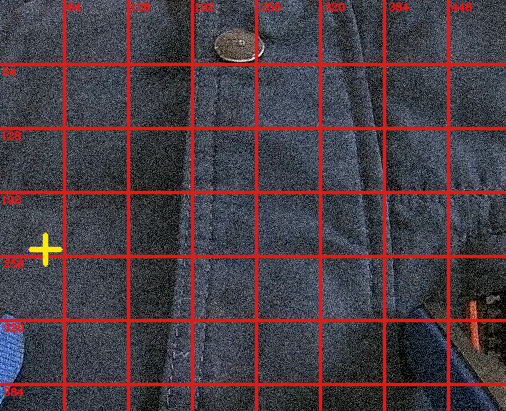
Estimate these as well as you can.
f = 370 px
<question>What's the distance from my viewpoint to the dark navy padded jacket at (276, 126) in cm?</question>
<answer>13.0 cm</answer>
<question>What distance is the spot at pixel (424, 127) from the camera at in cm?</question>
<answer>13.5 cm</answer>
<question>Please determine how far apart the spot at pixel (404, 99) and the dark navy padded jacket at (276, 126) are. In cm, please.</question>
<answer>5.0 cm</answer>
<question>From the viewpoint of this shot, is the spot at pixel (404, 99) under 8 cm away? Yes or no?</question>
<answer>no</answer>
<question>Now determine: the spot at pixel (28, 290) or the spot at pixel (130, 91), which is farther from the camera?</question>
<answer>the spot at pixel (130, 91)</answer>
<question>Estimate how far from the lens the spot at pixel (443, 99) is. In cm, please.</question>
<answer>13.7 cm</answer>
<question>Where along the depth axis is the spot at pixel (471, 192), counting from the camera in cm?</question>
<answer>13.0 cm</answer>
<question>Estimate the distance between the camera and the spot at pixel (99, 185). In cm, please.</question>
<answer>13.3 cm</answer>
